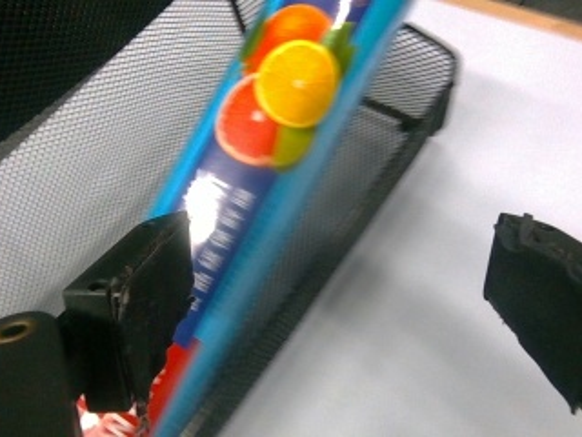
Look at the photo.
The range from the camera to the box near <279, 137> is 15 centimeters.
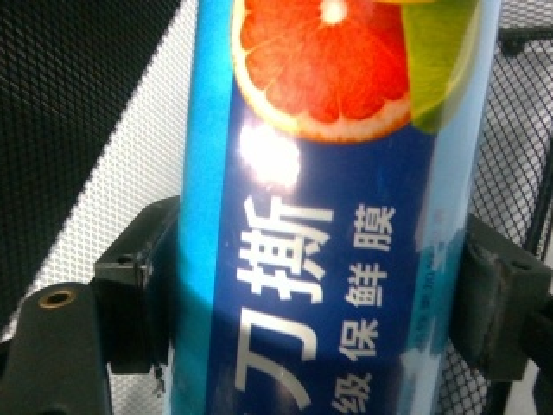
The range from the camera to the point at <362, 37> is 5 centimeters.
